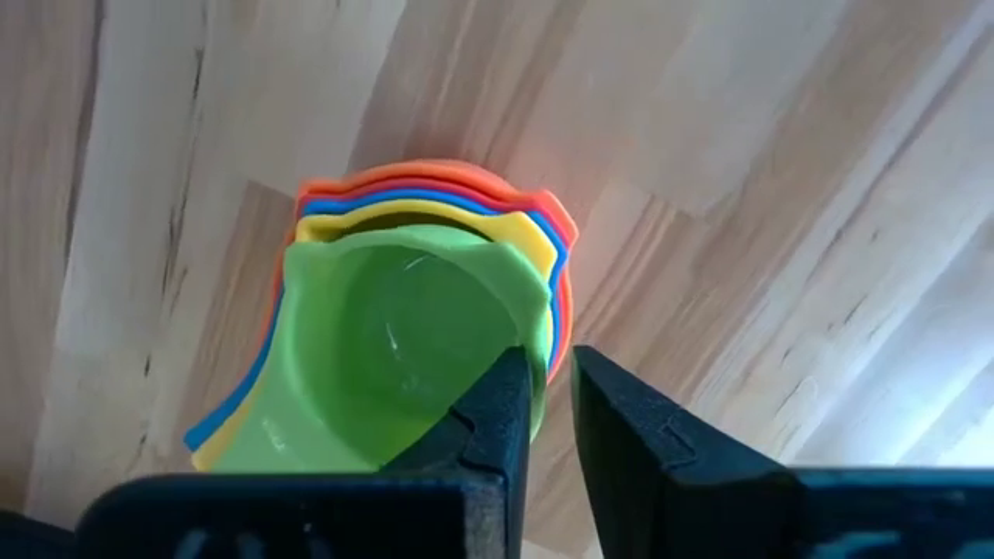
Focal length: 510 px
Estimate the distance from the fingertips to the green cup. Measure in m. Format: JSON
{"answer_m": 0.056}
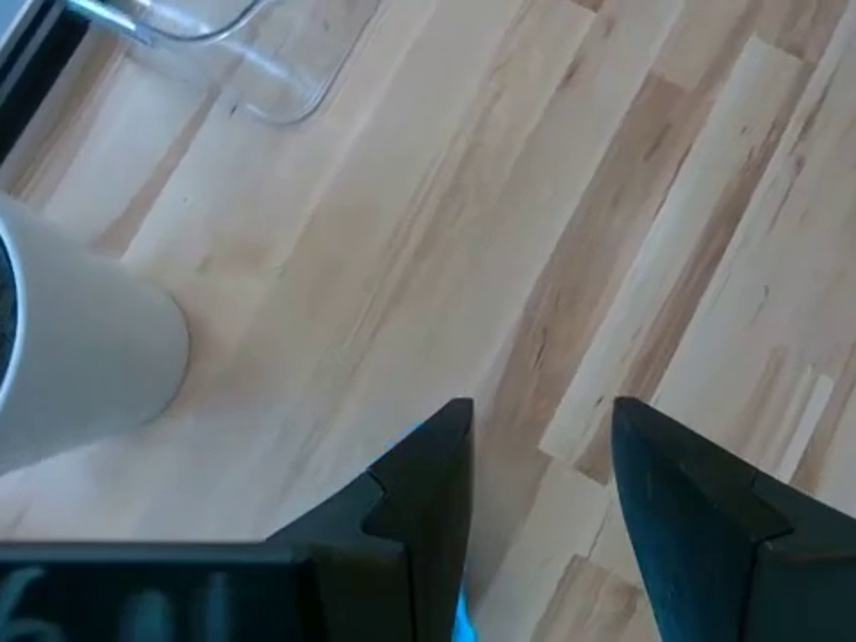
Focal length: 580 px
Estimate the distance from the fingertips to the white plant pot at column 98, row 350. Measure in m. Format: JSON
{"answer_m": 0.220}
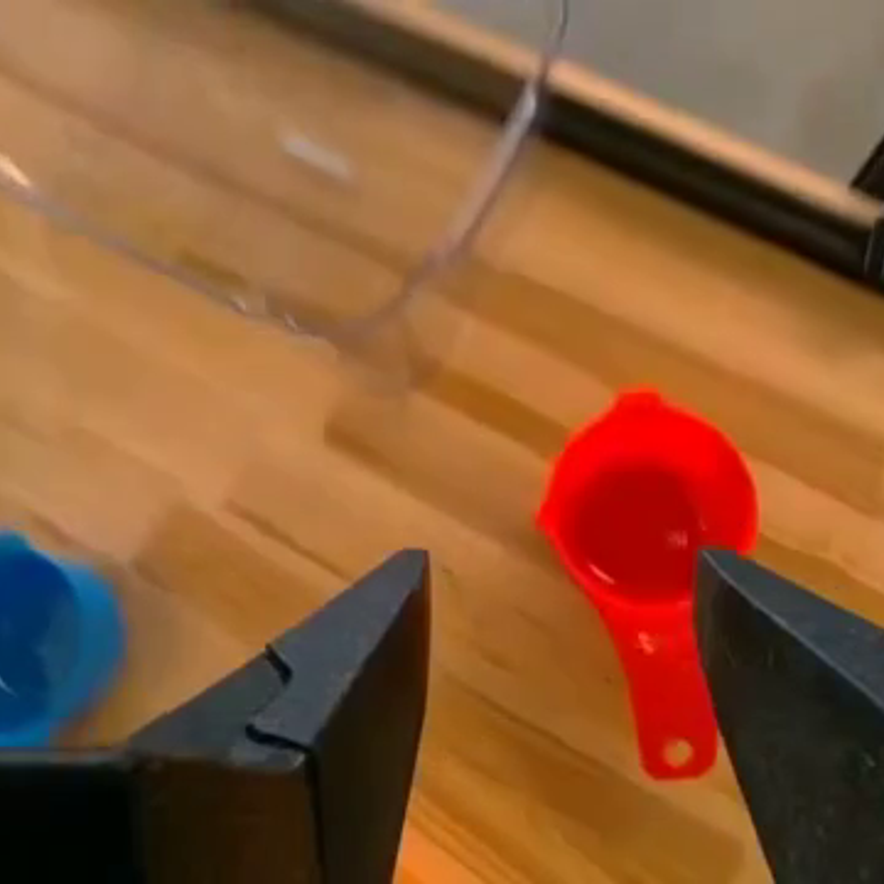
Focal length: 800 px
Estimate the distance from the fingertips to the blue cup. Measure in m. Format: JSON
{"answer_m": 0.334}
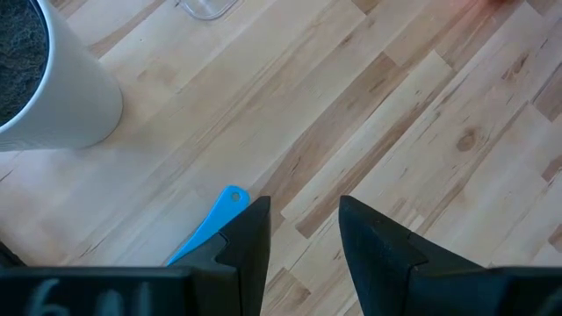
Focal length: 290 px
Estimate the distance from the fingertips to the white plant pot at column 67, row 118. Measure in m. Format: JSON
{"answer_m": 0.216}
